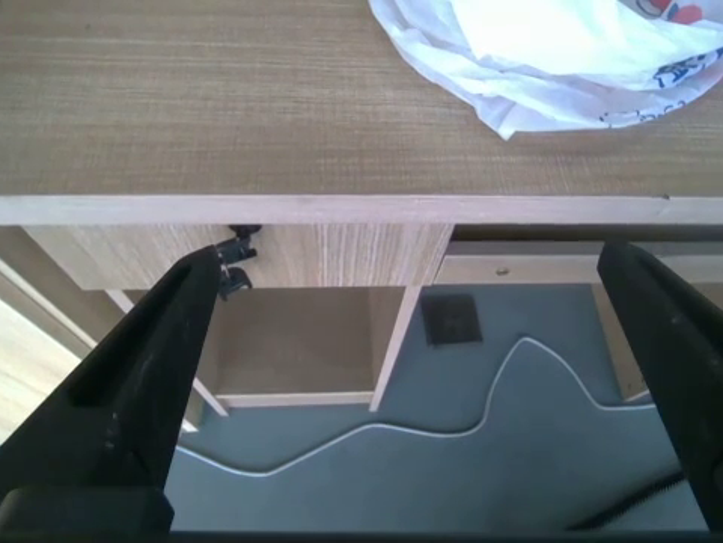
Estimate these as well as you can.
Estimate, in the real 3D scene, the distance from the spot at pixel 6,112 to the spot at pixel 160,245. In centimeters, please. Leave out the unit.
11.6
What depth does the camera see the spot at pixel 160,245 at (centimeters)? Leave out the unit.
34.1
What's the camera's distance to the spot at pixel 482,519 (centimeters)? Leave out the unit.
84.7
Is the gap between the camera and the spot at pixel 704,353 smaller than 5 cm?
No
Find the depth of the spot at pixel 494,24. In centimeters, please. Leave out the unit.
27.3
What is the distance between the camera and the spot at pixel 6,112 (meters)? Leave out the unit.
0.294
